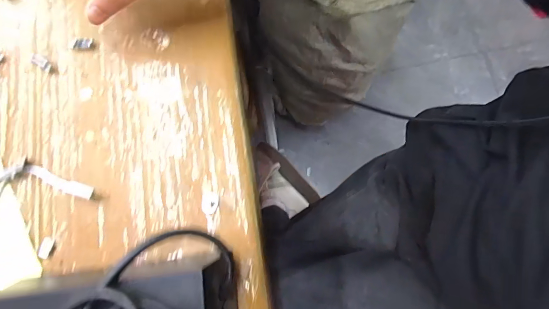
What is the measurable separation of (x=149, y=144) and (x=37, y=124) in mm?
91

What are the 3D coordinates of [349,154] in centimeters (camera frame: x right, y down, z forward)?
(24.0, 0.2, 107.0)

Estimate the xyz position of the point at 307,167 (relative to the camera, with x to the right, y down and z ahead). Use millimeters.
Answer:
(103, 40, 1043)

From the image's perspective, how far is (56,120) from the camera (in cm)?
28.2

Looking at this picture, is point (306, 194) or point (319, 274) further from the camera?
point (306, 194)

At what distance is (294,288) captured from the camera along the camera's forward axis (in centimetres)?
35.1

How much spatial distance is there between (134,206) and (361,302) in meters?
0.255

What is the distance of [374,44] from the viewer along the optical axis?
84.8 centimetres

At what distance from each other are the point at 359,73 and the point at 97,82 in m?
0.700

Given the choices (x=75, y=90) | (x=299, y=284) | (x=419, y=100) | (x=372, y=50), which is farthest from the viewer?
(x=419, y=100)

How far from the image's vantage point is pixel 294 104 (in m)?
0.984

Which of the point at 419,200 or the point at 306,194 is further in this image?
the point at 306,194

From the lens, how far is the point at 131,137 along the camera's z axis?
273mm

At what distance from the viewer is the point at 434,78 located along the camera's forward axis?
3.630 ft

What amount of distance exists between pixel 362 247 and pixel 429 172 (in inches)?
4.80

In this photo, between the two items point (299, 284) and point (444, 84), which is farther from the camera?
point (444, 84)

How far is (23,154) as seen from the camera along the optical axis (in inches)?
10.82

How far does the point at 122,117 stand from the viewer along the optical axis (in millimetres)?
279

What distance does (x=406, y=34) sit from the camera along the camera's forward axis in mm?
1168

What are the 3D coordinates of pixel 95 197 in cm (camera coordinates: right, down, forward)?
(-12.8, 3.1, 25.6)

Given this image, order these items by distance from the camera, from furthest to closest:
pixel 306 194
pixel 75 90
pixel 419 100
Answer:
pixel 419 100, pixel 306 194, pixel 75 90

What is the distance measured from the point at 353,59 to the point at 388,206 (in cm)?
50.0

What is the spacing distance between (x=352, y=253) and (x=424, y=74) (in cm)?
90.3
